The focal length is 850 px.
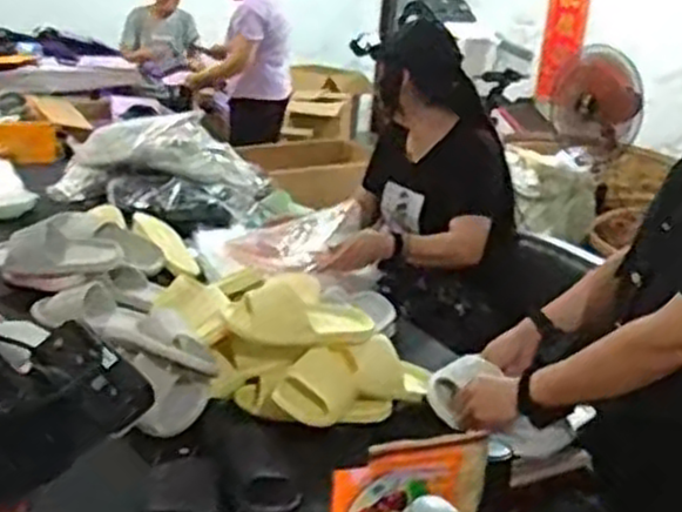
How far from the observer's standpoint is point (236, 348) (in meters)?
1.279

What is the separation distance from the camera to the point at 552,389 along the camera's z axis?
1.137m

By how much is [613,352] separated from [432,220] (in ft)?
2.979

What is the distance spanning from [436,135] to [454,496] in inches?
41.73

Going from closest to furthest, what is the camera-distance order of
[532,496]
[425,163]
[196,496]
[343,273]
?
[196,496] → [532,496] → [343,273] → [425,163]

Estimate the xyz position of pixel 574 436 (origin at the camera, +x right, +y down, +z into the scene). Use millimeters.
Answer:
(352, 272, 1274)

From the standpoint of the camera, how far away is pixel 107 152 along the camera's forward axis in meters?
2.042

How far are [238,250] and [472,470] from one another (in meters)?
0.856

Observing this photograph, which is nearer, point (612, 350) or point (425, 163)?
point (612, 350)

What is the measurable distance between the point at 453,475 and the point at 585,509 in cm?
21.2

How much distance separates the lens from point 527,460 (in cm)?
124.4

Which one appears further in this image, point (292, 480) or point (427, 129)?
point (427, 129)

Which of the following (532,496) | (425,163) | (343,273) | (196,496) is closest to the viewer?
(196,496)

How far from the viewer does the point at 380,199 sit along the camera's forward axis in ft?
6.779

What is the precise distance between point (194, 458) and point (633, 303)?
0.635 m

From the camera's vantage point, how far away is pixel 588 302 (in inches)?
50.70

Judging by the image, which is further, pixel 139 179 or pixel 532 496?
pixel 139 179

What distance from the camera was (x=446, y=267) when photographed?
1.809 meters

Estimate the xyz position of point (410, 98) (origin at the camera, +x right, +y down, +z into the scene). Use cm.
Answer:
(15.7, -35.8, 193.5)

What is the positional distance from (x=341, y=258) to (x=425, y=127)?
39.6 cm

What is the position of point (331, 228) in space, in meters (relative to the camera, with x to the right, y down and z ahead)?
(-0.019, -0.056, 1.713)

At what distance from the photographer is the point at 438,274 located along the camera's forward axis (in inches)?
73.44

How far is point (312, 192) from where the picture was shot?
2.908 m
